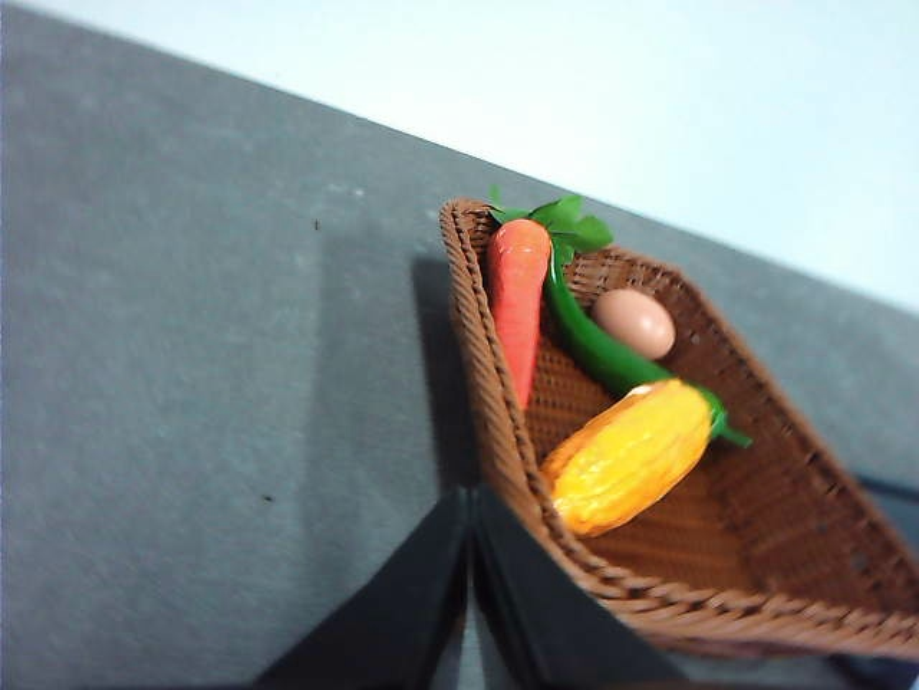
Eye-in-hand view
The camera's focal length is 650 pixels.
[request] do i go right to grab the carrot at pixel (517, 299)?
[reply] yes
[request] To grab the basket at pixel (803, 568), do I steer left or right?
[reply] right
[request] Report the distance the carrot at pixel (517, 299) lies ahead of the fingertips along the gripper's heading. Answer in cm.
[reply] roughly 25 cm
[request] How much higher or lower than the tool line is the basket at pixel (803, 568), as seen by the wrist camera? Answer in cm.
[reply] down 13 cm
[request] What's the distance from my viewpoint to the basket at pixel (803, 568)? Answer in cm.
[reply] roughly 31 cm
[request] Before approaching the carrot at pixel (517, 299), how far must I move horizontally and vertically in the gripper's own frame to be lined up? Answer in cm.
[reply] right 3 cm, down 3 cm
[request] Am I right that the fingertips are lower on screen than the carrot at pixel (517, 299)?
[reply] yes
